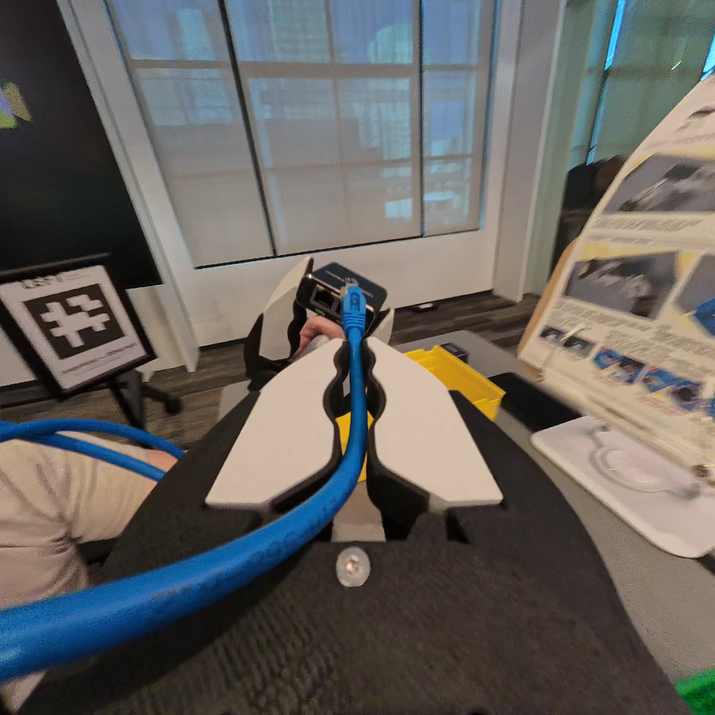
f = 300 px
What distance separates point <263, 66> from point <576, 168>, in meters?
about 3.19 metres
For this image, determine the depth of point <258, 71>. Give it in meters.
about 2.28 metres
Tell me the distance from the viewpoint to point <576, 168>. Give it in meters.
about 3.19 metres
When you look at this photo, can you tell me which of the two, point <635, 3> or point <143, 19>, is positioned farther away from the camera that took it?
point <635, 3>
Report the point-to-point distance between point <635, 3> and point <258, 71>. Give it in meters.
about 3.72 metres
